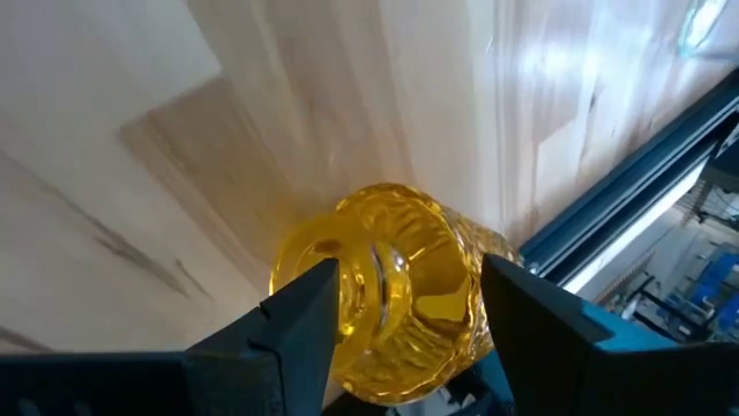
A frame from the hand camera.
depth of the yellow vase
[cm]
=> roughly 11.9 cm
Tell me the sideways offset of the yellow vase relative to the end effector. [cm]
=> 0.1 cm to the left
